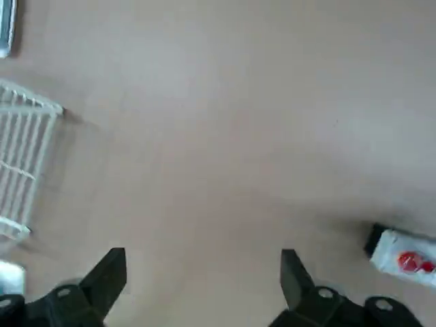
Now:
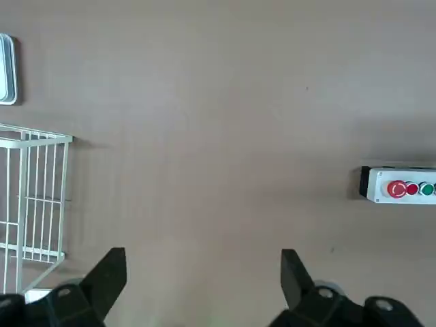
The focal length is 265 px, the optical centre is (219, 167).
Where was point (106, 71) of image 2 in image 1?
[114, 43]
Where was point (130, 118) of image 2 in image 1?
[129, 104]
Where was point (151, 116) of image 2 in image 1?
[153, 107]
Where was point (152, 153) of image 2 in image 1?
[145, 148]
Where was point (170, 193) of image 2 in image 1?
[154, 197]
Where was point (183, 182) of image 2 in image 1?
[171, 188]
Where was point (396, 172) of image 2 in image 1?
[413, 243]
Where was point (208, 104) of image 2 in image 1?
[220, 110]
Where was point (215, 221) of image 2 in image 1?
[196, 239]
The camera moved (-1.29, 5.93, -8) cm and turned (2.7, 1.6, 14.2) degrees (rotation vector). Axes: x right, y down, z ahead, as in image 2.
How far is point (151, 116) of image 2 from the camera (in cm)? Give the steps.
In image 1: (153, 107)
Lens distortion: small
Corrected for the turn = (153, 107) rotated by (-2.7, -1.6, -14.2) degrees = (135, 138)
Parallax in y = 138 − 116 = 22 px
Pixels from centre = 138 − 167 = -29 px
Depth = (focal length × move down − pixels from centre × move ahead) / parallax = (265 × 5.93 − (-29) × (-8)) / 22 = (1571.45 − 232) / 22 = 1339.45 / 22 = 60.9 cm
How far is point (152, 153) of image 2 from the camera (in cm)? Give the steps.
In image 1: (145, 148)
Lens distortion: small
Corrected for the turn = (145, 148) rotated by (-2.7, -1.6, -14.2) degrees = (136, 180)
Parallax in y = 180 − 153 = 27 px
Pixels from centre = 180 − 167 = 13 px
Depth = (focal length × move down − pixels from centre × move ahead) / parallax = (265 × 5.93 − 13 × (-8)) / 27 = (1571.45 − (-104)) / 27 = 1675.45 / 27 = 62.1 cm
